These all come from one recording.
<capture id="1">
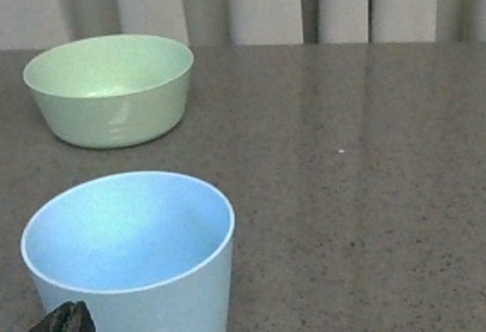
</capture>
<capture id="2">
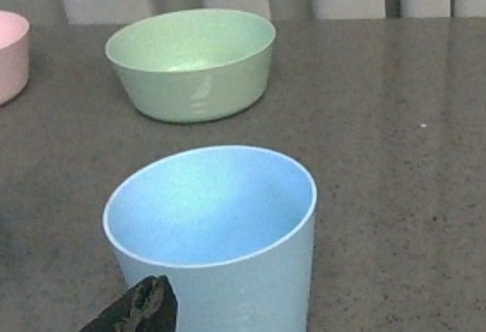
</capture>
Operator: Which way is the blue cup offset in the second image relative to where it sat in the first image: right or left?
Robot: right
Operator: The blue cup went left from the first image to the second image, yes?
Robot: no
